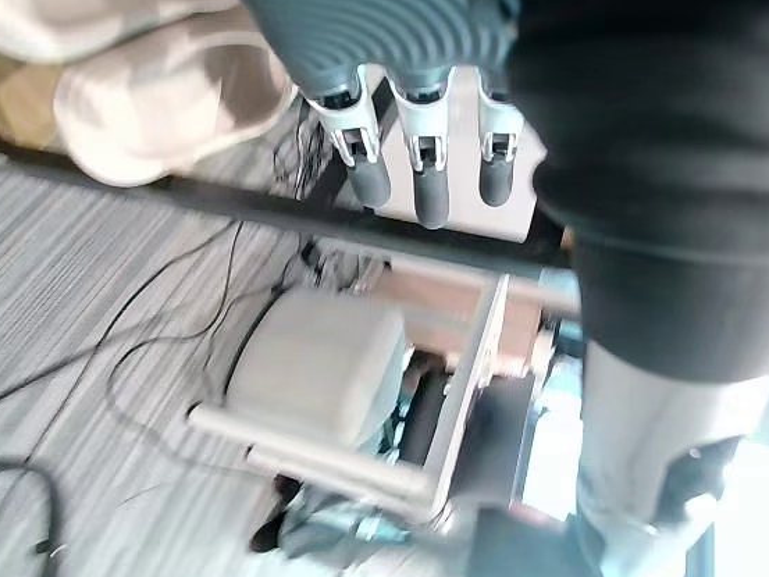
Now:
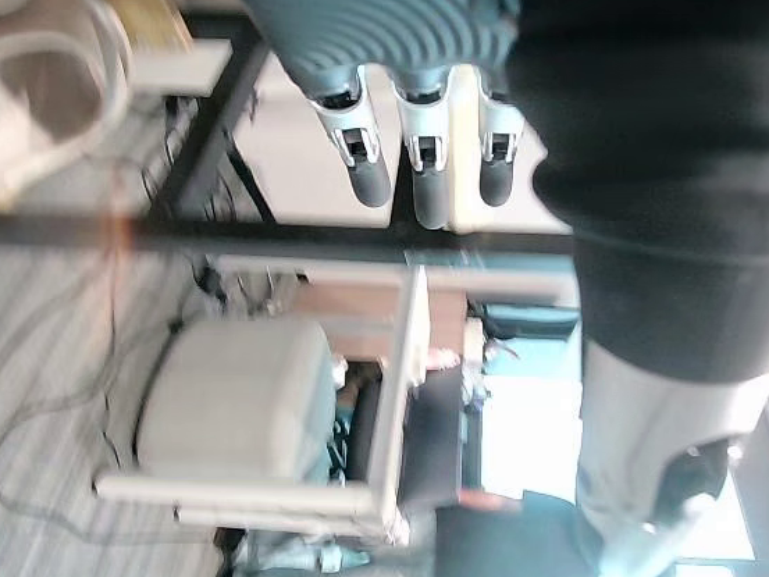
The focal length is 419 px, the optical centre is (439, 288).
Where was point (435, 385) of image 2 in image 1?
[501, 391]
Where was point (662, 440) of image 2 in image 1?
on the gripper
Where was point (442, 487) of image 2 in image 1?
[495, 489]
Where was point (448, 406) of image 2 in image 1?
[514, 414]
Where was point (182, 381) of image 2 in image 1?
[274, 338]
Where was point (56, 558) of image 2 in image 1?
[147, 470]
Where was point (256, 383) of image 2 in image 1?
[336, 352]
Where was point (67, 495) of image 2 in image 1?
[164, 417]
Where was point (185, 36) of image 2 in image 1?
hidden
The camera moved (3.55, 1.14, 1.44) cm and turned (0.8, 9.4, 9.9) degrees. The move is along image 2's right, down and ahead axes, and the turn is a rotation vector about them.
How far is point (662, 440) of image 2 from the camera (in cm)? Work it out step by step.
Match in image 1: it moves with the camera, so can't triangulate
Depth ≈ 7.5 cm
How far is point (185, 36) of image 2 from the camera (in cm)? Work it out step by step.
Match in image 1: hidden, so can't triangulate
Depth ≈ 38.3 cm
